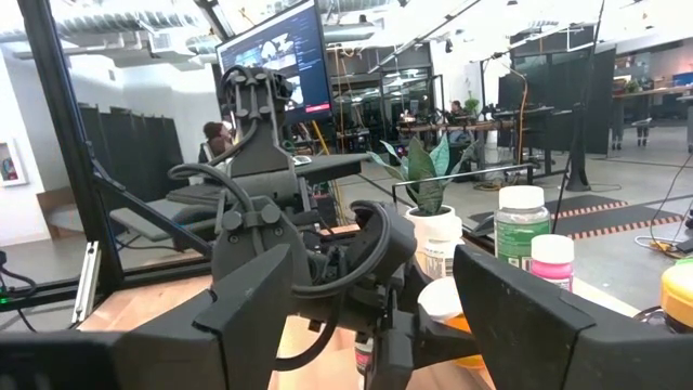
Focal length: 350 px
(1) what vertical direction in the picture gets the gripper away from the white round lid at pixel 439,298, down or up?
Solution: Up.
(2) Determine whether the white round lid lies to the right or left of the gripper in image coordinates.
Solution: Right.
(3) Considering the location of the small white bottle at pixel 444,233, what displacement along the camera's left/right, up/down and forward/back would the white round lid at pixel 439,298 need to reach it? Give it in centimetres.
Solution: Right 3.7cm, up 4.3cm, forward 11.3cm.
